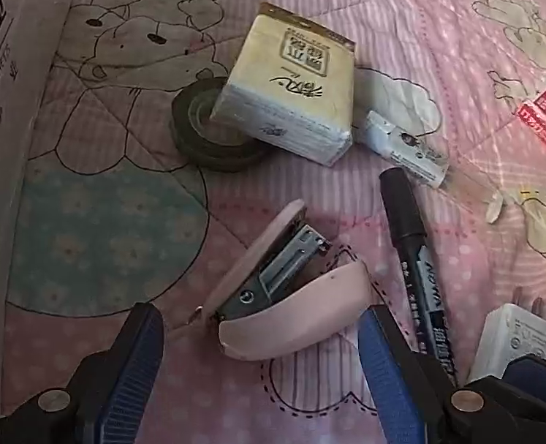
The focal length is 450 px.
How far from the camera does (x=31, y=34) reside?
0.516 ft

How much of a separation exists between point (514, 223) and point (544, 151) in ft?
0.22

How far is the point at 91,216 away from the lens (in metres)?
0.17

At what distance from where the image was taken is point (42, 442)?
0.07 metres

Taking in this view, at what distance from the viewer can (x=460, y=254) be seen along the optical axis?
194mm

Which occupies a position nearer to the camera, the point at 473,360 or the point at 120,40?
the point at 473,360

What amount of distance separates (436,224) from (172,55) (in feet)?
0.51

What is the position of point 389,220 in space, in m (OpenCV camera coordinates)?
(0.051, 0.000, 0.192)

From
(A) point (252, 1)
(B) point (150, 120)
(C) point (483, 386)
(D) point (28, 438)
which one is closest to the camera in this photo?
(D) point (28, 438)

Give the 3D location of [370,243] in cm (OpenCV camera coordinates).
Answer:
(4.2, 0.9, 19.0)

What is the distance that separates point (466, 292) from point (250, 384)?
10.3cm

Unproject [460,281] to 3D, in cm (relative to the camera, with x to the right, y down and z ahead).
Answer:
(8.4, 2.8, 18.8)

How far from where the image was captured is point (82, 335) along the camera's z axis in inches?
5.95

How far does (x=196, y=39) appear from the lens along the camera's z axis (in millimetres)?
225

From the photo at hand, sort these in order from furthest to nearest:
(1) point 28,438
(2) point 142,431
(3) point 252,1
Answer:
(3) point 252,1 → (2) point 142,431 → (1) point 28,438

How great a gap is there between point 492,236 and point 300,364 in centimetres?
11.5

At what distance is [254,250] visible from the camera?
0.513 ft

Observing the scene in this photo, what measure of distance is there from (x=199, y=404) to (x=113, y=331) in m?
0.04

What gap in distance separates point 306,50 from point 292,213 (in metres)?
0.08

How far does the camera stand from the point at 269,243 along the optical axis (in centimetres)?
15.7

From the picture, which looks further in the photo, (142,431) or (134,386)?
(142,431)

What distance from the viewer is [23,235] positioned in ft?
0.53

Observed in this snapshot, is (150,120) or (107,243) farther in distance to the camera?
(150,120)
